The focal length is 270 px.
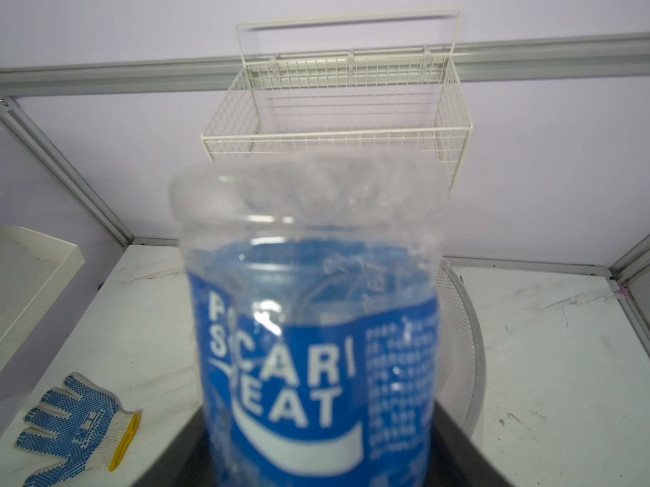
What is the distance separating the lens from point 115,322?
23.38 inches

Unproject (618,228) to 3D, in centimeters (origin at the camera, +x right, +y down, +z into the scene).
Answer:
(54.3, -2.7, 52.3)

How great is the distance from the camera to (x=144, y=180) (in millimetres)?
586

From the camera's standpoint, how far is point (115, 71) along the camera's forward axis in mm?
393

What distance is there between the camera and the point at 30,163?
0.532 meters

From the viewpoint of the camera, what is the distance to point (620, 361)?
0.484m

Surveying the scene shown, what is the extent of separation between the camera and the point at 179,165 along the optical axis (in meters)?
0.540

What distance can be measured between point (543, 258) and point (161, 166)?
83.3 centimetres

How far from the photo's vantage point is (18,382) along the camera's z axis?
0.525 m

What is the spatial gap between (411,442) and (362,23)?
393mm

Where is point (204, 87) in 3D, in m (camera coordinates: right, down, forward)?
(-0.179, -0.219, 0.396)

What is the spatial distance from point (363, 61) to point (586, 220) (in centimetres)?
50.2

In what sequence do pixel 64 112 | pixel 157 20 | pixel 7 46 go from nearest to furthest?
pixel 157 20 < pixel 7 46 < pixel 64 112

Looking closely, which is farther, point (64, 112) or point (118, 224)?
point (118, 224)

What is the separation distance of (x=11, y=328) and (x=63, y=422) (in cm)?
20.1

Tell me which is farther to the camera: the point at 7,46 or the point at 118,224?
the point at 118,224

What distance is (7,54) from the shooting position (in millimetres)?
413
